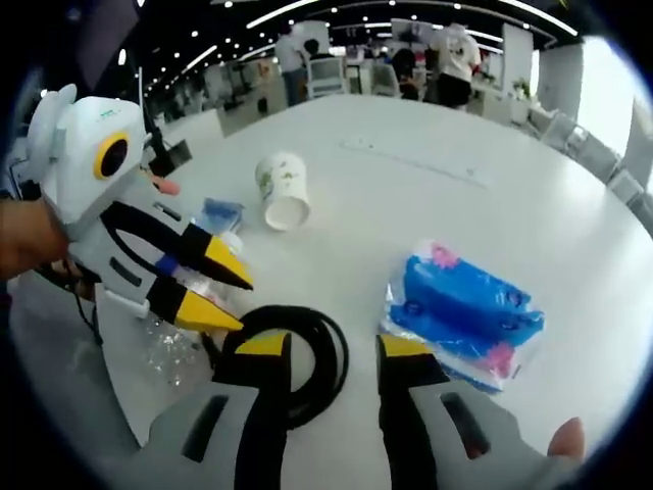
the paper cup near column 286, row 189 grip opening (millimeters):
53
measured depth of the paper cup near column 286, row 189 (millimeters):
231
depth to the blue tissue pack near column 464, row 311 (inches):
5.3
